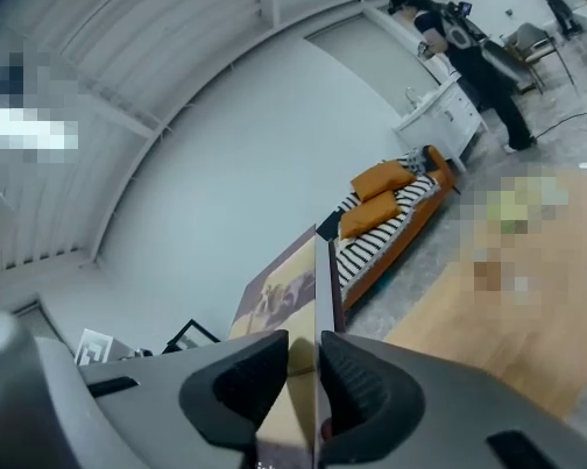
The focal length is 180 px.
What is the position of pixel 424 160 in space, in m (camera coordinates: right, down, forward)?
(1.099, -0.655, 1.222)

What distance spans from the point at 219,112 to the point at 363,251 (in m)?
2.15

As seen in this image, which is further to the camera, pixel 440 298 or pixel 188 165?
pixel 188 165

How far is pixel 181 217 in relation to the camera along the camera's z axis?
1.89 metres

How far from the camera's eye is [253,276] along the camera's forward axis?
1.95 m

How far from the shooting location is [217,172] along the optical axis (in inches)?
72.62

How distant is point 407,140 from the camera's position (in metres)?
1.73

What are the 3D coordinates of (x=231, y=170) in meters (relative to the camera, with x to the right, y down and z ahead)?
(-0.683, -0.702, 1.842)

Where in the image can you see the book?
[303,277]

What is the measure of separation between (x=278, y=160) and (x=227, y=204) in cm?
73.0

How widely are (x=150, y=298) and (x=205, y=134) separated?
7.274 ft

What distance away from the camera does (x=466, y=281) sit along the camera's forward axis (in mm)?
383

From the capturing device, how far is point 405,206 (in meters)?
1.21

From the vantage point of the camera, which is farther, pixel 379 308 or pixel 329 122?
pixel 329 122

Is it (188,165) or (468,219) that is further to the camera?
(188,165)

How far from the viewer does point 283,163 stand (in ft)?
6.02

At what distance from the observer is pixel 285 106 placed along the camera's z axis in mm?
1776

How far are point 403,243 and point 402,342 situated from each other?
96.8cm
